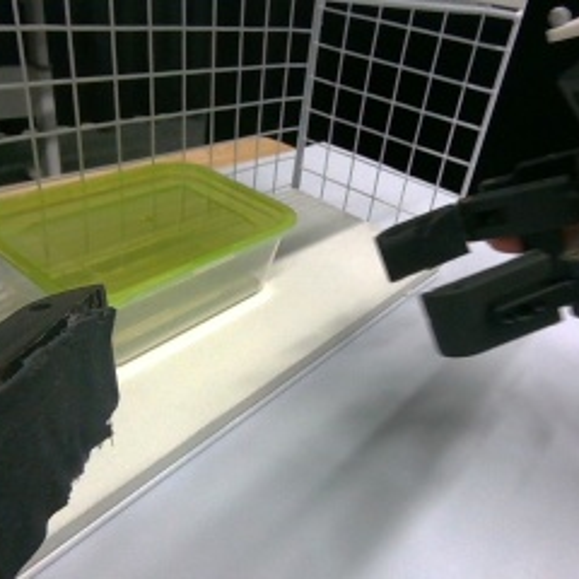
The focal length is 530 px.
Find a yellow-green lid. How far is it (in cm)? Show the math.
Pixel: (131, 223)
Opposite edges: (11, 262), (277, 202)
Size in the image = √((277 - 11)² + (262 - 202)²) = 273 px
Physical size ≈ 14.4 cm
Depth = focal length · physical size / size in the image = 530 · 14.4 / 273 = 28.0 cm
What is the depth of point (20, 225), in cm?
26.2
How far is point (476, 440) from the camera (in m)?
0.271
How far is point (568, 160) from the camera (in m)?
0.227
